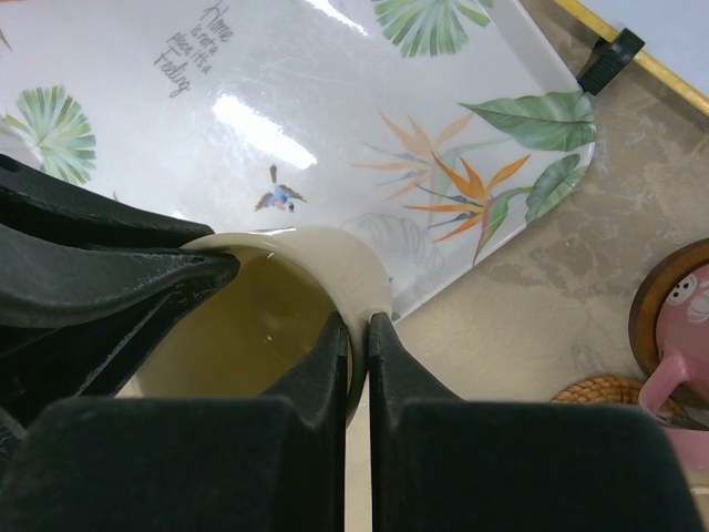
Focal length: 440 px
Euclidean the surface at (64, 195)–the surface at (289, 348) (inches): 4.7
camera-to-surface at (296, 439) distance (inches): 1.6
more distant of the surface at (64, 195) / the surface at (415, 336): surface at (415, 336)
